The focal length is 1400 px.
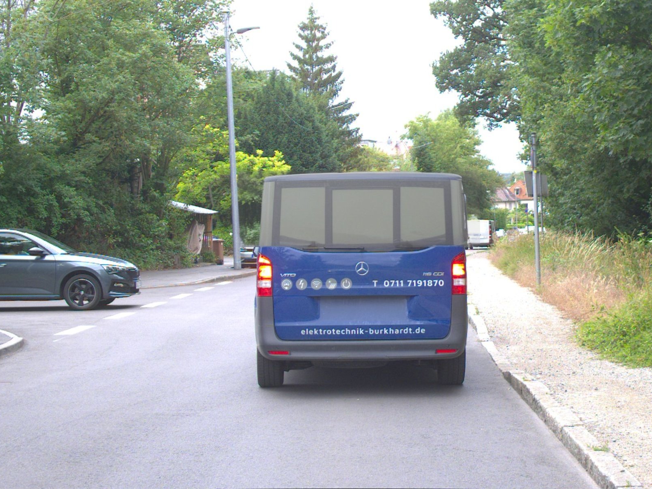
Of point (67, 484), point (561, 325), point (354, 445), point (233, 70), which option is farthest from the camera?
point (233, 70)

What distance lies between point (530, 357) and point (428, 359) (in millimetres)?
4027

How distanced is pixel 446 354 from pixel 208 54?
3128 centimetres

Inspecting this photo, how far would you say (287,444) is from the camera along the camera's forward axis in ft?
31.2

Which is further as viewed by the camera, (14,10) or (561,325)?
(14,10)

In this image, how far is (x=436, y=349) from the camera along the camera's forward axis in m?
11.6

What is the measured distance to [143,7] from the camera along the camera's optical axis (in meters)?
38.7

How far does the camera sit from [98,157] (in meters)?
37.4

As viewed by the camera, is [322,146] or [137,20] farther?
[322,146]

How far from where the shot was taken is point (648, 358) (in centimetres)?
1419

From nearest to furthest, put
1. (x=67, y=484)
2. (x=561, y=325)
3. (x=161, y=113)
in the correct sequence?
1. (x=67, y=484)
2. (x=561, y=325)
3. (x=161, y=113)

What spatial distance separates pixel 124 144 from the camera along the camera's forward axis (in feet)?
122

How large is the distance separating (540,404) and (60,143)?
93.1ft

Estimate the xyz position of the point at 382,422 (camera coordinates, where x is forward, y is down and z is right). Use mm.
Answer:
(10461, 1325, 425)

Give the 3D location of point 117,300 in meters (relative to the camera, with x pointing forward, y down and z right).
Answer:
(24.52, 0.97, -3.65)

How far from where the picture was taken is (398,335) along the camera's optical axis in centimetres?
1160

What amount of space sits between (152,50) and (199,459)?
97.4ft

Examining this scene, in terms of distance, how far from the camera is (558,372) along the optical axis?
13.7 m

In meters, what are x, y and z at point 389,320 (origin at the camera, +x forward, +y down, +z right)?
(11.59, 0.63, 0.53)

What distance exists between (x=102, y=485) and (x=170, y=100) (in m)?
31.0

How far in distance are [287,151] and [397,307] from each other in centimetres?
5574

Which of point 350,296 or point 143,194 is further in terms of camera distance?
point 143,194

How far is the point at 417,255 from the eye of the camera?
11607 millimetres
